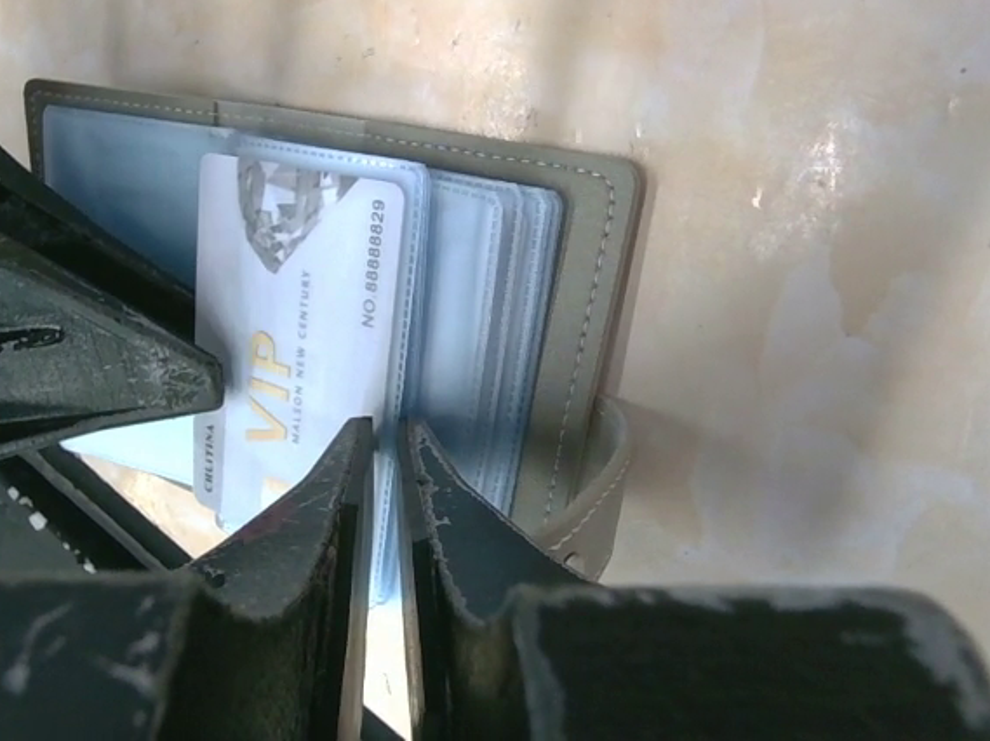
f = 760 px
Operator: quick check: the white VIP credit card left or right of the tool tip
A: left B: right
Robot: A
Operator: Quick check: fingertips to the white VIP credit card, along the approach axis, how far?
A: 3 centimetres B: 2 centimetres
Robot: A
